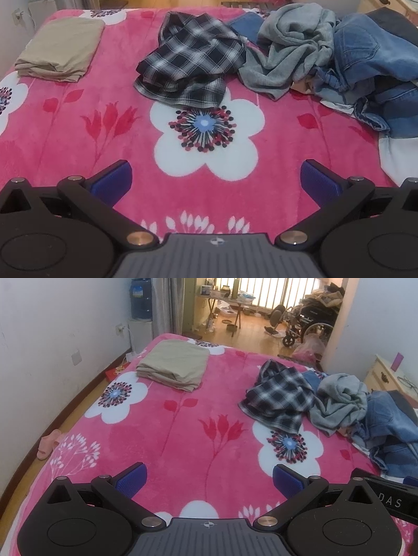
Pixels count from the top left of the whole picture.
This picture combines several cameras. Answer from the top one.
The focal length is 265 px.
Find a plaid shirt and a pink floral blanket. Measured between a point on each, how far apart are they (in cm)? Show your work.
Plaid shirt: at (189, 62), depth: about 54.7 cm
Pink floral blanket: at (79, 140), depth: about 46.9 cm
Gap across the image: about 26.8 cm
Depth gap = 54.7 - 46.9 = 7.8 cm
Total distance = sqrt(gap across the image^2 + depth gap^2) = sqrt(26.8^2 + 7.8^2) = 27.9 cm
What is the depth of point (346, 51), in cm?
52.2
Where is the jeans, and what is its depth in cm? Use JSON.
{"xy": [392, 69], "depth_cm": 45.0}
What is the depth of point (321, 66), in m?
0.552
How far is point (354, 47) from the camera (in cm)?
50.8
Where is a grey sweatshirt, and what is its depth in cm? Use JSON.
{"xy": [290, 48], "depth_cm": 60.0}
